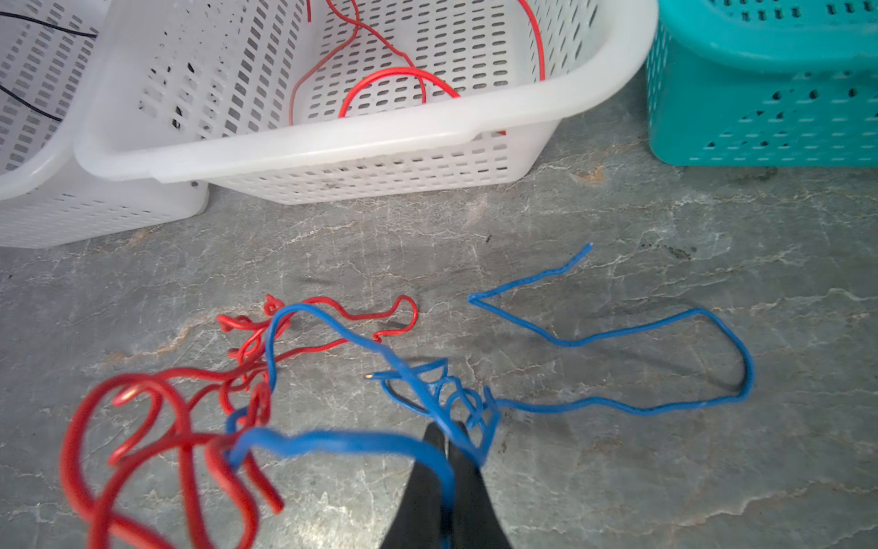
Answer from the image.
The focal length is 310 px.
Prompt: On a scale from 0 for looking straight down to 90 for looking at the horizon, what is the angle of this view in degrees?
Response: roughly 21 degrees

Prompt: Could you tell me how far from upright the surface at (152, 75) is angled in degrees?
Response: roughly 12 degrees

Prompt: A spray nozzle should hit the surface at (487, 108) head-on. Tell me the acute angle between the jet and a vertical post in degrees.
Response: roughly 1 degree

